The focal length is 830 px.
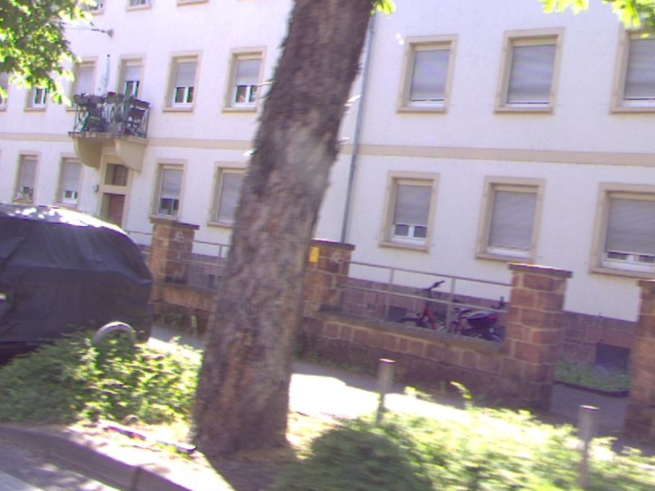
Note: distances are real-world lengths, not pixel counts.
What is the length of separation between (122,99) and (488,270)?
1330 centimetres

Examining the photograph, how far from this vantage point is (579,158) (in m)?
15.7

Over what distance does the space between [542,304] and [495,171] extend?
8.31 metres

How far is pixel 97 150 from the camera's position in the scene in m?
27.8

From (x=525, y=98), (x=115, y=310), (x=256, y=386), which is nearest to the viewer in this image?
(x=256, y=386)

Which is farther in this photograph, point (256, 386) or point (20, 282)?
point (20, 282)

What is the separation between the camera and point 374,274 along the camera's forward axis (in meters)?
19.3

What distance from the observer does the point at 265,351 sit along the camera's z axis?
6.05m

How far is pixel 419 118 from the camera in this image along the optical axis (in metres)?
18.8

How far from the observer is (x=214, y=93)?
2415 centimetres

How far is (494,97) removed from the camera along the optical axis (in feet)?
56.9

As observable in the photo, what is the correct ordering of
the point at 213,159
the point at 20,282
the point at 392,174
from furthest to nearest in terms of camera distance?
the point at 213,159 → the point at 392,174 → the point at 20,282

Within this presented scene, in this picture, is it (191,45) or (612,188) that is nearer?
(612,188)

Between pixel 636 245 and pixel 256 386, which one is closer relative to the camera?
pixel 256 386

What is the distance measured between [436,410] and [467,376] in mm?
1149

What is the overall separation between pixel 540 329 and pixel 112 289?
4481 mm

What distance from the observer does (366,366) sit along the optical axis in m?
10.9

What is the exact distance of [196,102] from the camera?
2470cm

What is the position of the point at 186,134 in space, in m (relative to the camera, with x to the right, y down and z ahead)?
(-3.81, -2.97, 24.91)

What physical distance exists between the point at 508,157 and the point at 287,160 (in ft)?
38.2

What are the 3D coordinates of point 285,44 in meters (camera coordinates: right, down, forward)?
(-0.27, -1.38, 6.16)

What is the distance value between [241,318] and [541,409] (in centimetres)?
448

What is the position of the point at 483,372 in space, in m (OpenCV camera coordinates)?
(1.83, 1.45, 9.64)
